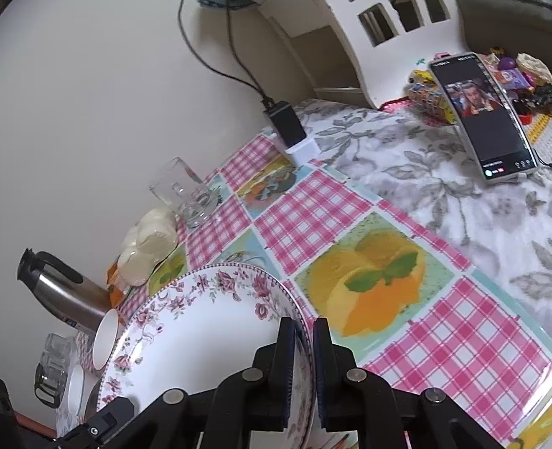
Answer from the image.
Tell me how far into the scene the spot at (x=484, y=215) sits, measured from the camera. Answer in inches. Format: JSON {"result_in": 7.1}
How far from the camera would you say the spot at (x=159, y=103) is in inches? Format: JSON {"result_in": 20.0}
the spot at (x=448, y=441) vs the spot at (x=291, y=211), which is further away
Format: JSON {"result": "spot at (x=291, y=211)"}
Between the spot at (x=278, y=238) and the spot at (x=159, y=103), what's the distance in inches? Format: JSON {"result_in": 17.8}
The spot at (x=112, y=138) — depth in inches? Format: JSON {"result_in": 19.5}
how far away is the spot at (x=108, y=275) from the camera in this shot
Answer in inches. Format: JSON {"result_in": 21.1}
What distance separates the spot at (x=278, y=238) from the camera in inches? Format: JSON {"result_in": 12.5}
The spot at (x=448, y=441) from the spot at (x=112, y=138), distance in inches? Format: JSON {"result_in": 26.9}
